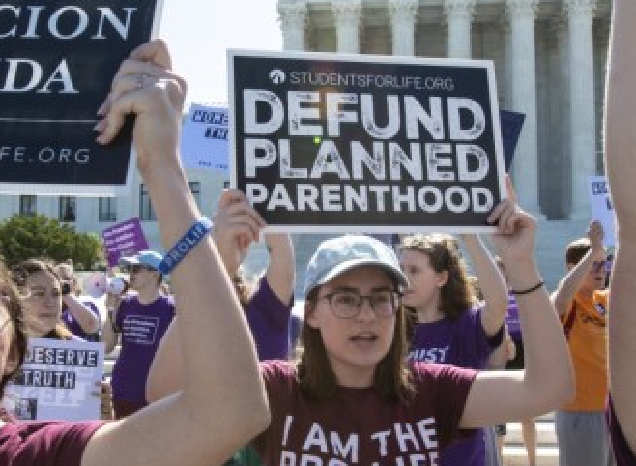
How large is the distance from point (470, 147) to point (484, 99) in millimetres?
272

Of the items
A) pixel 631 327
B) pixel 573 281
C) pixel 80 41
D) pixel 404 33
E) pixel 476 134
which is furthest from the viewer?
pixel 404 33

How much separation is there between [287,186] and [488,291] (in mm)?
1245

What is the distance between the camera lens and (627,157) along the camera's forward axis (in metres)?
1.48

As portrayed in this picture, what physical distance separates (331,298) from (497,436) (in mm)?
5536

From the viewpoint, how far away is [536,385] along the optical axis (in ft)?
8.65

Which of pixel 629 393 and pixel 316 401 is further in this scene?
pixel 316 401

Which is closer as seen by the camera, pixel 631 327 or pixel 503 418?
pixel 631 327

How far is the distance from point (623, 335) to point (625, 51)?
54cm

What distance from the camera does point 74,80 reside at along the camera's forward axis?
236 centimetres

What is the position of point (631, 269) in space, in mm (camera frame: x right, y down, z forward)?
(579, 68, 1483)

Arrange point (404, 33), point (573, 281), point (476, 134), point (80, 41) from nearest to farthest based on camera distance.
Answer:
point (80, 41), point (476, 134), point (573, 281), point (404, 33)

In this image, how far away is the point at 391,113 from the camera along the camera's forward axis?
3.52m

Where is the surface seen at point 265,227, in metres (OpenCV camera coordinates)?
(-0.19, -0.02, 3.20)

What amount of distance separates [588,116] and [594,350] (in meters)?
34.6

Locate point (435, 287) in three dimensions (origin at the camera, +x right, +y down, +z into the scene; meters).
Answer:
(0.64, 0.29, 4.43)

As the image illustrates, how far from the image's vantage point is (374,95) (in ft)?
11.6

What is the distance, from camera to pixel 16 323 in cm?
205

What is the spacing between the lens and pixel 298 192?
3378mm

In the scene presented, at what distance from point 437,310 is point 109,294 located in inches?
496

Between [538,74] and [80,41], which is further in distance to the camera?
[538,74]

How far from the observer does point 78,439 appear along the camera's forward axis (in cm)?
181

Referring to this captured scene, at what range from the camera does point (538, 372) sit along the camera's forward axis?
2.64m
